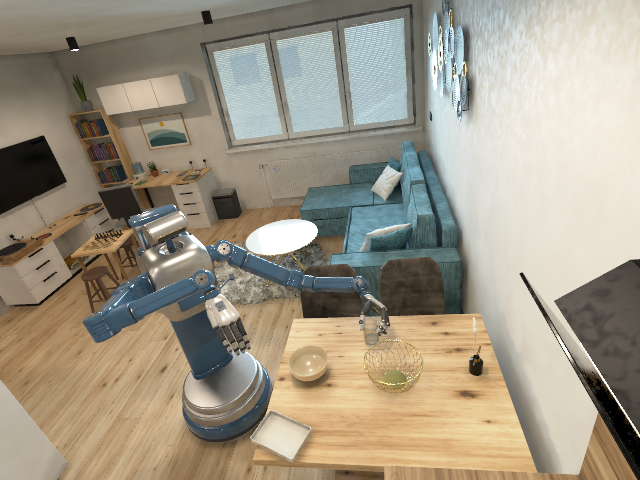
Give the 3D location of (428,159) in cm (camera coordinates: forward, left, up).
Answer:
(435.7, -127.3, 94.4)

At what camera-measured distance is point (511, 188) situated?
5.386 feet

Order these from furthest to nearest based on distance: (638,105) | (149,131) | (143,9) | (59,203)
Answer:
1. (149,131)
2. (59,203)
3. (143,9)
4. (638,105)

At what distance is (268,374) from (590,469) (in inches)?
86.08

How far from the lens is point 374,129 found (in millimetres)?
5197

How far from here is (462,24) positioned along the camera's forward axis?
7.787 ft

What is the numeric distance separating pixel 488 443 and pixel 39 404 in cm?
332.2

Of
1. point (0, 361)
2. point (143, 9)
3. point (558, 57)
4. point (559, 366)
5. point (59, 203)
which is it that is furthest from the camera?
point (59, 203)

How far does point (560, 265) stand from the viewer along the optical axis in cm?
120.9

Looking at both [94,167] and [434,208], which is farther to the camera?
[94,167]

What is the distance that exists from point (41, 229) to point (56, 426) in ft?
10.019

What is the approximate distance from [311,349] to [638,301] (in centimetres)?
156.8

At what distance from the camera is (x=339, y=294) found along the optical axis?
8.234ft

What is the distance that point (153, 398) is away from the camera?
284.5 centimetres

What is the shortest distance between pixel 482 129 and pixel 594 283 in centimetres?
173.5

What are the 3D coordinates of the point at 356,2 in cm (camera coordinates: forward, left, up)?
(439.0, -43.1, 280.8)

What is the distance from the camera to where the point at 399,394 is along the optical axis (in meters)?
1.664

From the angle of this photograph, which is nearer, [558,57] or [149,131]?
[558,57]

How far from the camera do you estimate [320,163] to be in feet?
17.423

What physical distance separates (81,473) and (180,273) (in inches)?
63.38

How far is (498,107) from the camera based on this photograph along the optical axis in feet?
5.734

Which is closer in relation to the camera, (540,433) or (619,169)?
(619,169)

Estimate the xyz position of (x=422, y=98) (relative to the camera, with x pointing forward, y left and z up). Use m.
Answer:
(4.806, -1.327, 1.831)
